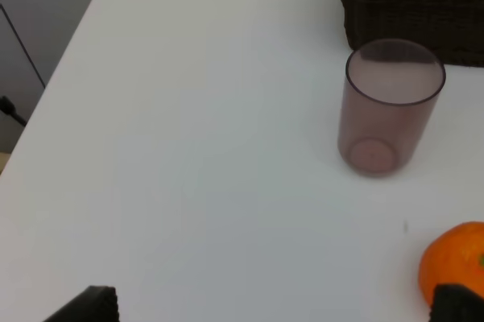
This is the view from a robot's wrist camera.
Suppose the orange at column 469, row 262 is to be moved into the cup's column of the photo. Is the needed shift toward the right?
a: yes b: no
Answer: b
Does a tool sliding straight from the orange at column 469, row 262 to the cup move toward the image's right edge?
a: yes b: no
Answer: b
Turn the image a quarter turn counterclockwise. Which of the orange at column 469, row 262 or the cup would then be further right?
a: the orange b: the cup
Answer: a
